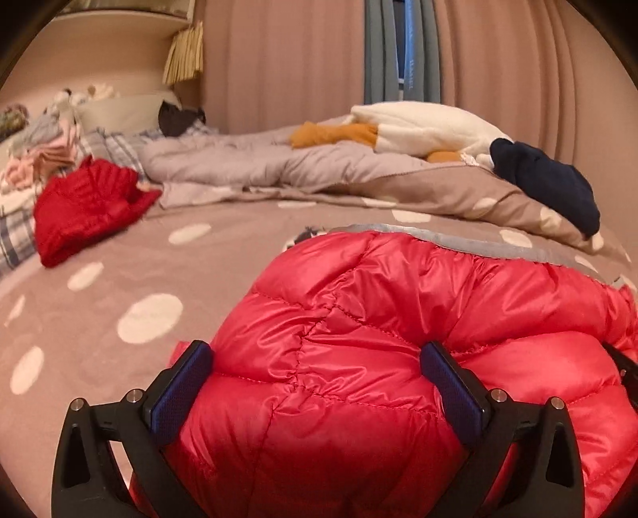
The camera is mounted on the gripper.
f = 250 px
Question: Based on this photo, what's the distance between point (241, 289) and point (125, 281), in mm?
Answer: About 156 mm apart.

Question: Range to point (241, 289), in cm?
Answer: 22.0 cm or so.

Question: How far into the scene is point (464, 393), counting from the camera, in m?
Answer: Roughly 0.065 m from the viewpoint.

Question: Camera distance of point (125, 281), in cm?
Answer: Point (125, 281) sits about 22.6 cm away.

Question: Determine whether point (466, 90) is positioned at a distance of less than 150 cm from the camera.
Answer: Yes

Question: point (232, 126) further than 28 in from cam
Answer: Yes

